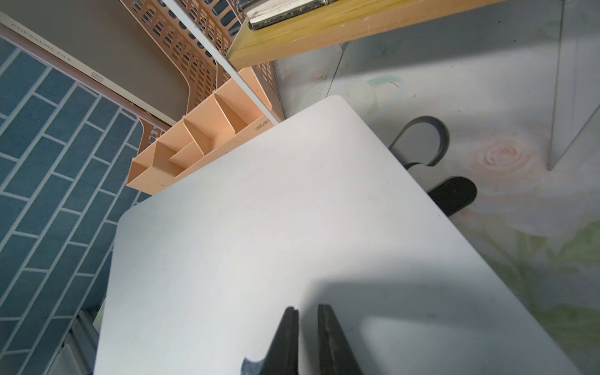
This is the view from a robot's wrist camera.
What depth would a depth sensor at the camera report for the black stand seen at (452, 194)?
(A) 219 millimetres (B) 46 millimetres (C) 101 millimetres (D) 477 millimetres
A
Need to know the nearer one: the laptop lid seen at (260, 234) or the spot at pixel (457, 152).
(A) the spot at pixel (457, 152) (B) the laptop lid seen at (260, 234)
B
Quick one: depth of the spot at pixel (447, 136)?
(A) 176 millimetres (B) 119 millimetres
B
How far does the spot at pixel (480, 346) lie from the point of view of this shot?
(A) 129 millimetres (B) 76 millimetres (C) 218 millimetres
B
